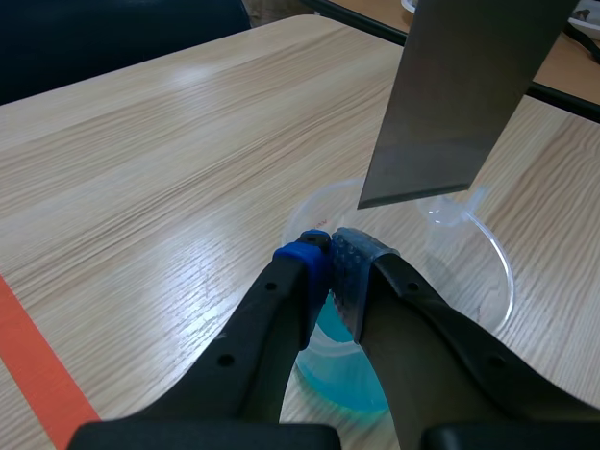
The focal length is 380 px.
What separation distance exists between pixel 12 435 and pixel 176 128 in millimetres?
259

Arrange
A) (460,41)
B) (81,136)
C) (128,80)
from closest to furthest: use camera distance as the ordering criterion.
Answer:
(460,41), (81,136), (128,80)

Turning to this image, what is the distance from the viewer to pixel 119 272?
238 mm

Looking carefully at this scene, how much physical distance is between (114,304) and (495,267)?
0.672 feet

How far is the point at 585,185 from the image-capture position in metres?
0.34

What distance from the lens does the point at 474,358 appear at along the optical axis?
0.07 metres

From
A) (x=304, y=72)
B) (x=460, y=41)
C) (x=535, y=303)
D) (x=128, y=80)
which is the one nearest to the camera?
(x=460, y=41)

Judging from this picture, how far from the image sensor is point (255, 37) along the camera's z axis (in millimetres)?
513

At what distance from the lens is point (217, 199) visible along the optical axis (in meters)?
0.29

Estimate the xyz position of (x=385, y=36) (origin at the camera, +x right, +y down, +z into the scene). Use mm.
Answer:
(128, -285, 568)

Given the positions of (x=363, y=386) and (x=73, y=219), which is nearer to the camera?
(x=363, y=386)

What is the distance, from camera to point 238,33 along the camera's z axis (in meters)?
0.52

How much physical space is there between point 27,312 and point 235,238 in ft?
0.42

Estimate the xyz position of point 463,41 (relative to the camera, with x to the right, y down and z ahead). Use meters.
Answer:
(0.037, -0.041, 0.085)

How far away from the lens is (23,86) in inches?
15.30

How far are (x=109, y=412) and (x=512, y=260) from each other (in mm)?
271

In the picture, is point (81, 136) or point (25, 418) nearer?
point (25, 418)

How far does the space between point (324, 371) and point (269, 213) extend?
0.13 m

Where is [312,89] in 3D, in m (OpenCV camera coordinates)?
(0.014, -0.150, 0.422)

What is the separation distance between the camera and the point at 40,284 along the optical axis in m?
0.23

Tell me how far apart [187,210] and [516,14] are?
0.784 ft

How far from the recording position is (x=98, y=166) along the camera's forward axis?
30.6cm

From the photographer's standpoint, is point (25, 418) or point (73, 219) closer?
point (25, 418)
